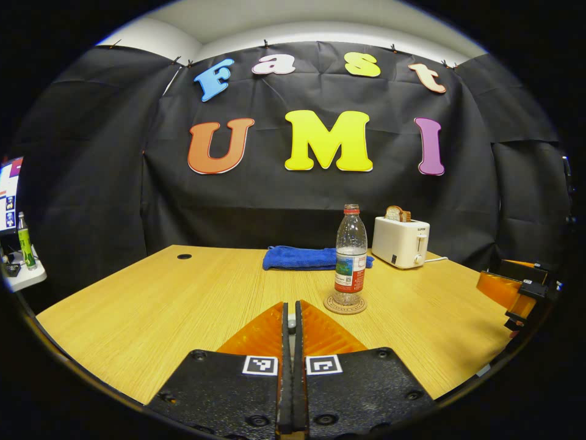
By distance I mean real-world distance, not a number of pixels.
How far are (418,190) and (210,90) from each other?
1.13m

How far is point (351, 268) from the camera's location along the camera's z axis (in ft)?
1.05

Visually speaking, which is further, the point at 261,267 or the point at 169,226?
the point at 169,226

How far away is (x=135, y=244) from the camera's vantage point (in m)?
0.65

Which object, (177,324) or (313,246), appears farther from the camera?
(313,246)

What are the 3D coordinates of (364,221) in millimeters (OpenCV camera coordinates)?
(266, 6, 697)

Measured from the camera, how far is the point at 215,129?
0.74 m

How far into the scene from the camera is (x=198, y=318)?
0.27 m

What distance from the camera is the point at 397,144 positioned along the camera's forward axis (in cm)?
65.6

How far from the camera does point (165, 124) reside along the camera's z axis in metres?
0.71

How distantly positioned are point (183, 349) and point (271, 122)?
0.86 meters

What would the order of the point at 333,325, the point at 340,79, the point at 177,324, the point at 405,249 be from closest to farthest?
the point at 333,325 < the point at 177,324 < the point at 405,249 < the point at 340,79

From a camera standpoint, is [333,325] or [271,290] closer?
[333,325]

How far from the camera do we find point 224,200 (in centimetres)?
71.6

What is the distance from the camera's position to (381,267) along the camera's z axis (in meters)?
0.53

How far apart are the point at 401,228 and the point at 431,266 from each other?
207mm

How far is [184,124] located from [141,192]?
0.42 metres

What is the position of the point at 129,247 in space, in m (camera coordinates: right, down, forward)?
(-0.717, 0.132, 0.621)

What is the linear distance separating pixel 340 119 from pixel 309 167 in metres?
0.28

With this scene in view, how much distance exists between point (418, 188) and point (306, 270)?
0.57m

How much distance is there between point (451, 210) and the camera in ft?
2.04

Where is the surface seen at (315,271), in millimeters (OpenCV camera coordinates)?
(64, 162, 522)

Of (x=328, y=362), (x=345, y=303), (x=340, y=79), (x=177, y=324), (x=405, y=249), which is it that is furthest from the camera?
(x=340, y=79)
